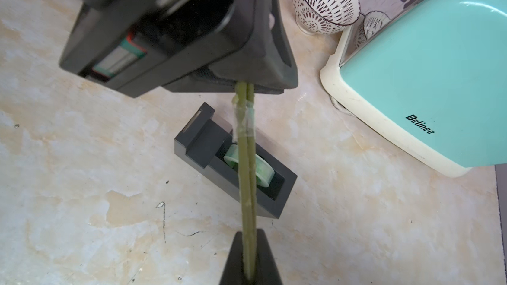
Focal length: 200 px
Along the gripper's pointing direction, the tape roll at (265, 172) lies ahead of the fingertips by 8.1 centimeters.
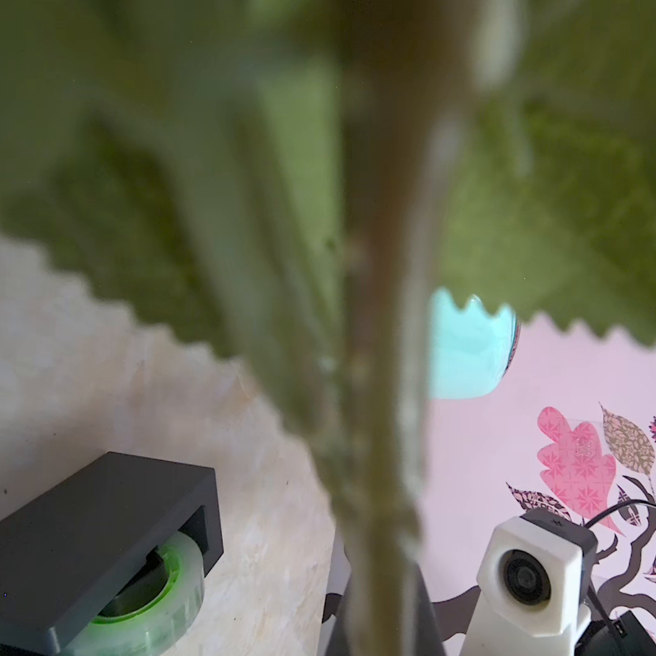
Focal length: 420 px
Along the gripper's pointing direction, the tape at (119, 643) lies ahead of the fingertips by 1.3 centimeters.
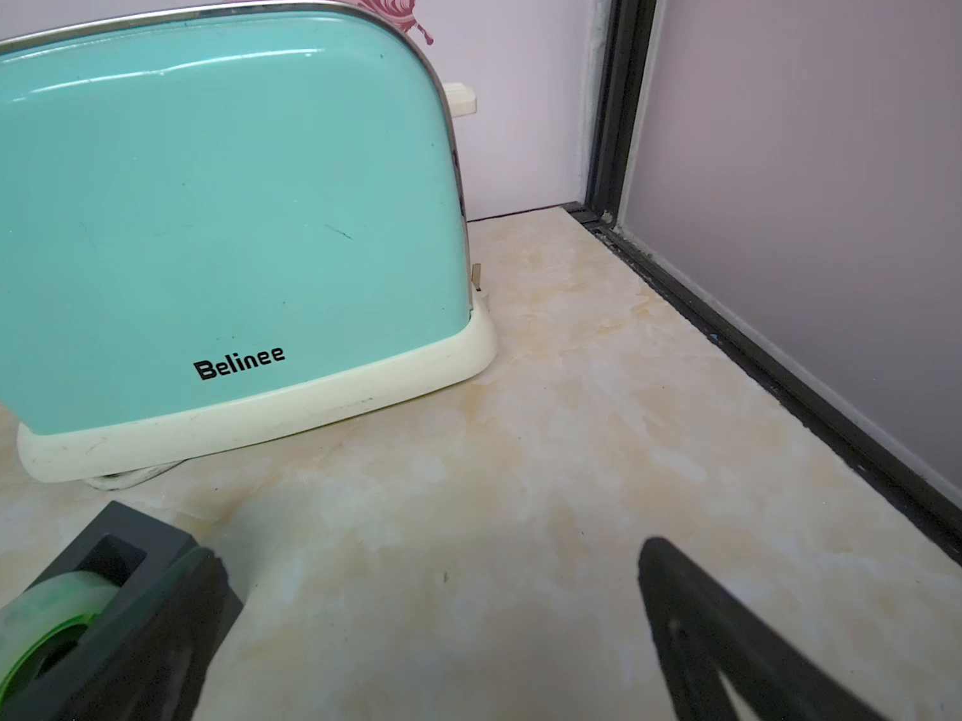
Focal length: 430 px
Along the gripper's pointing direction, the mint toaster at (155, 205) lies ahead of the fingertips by 11.8 centimeters.
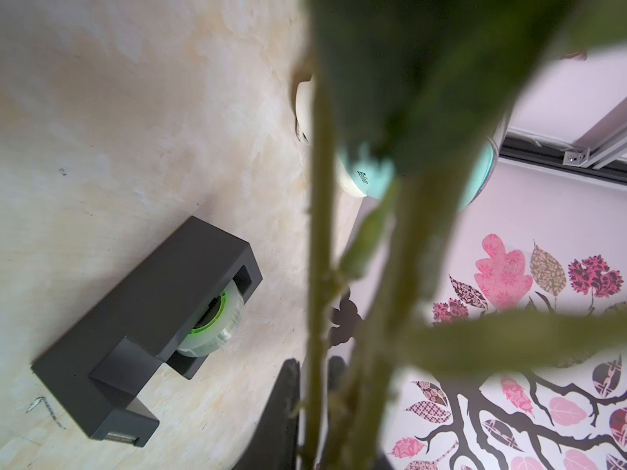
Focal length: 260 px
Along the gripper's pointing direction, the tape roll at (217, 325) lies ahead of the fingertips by 5.4 centimeters.
